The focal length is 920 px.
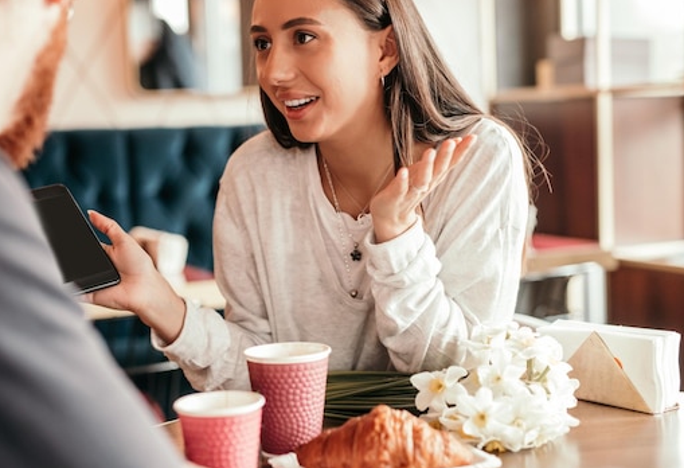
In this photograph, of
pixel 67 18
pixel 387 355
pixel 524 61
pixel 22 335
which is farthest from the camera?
pixel 524 61

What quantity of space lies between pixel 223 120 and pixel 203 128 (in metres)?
0.15

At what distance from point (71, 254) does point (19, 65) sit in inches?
19.0

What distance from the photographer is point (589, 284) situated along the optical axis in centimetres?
325

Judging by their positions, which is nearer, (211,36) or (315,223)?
(315,223)

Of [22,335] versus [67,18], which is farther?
[67,18]

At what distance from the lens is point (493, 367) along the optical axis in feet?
3.58

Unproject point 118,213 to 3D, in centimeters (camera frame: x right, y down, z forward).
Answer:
(-81, -8, 332)

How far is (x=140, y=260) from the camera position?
1.35 meters

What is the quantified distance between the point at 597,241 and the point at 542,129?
525mm

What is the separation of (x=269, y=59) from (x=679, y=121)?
2.24 m

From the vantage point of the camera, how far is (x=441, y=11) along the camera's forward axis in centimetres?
376

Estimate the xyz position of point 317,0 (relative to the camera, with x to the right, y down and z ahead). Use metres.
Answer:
(-0.04, -0.39, 1.52)

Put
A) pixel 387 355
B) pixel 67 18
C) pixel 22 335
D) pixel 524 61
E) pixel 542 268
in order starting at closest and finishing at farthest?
pixel 22 335 → pixel 67 18 → pixel 387 355 → pixel 542 268 → pixel 524 61

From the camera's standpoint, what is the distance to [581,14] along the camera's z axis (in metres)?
3.82

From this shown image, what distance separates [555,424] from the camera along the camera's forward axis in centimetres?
105

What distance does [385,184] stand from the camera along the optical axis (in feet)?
5.35

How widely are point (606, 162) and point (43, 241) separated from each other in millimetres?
2971

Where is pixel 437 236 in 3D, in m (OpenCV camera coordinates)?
(0.15, 0.00, 1.48)

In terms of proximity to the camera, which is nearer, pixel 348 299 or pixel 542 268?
pixel 348 299

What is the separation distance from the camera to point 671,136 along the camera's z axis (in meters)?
3.32

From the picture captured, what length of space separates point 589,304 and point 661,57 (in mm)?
967

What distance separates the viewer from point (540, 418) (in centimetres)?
103
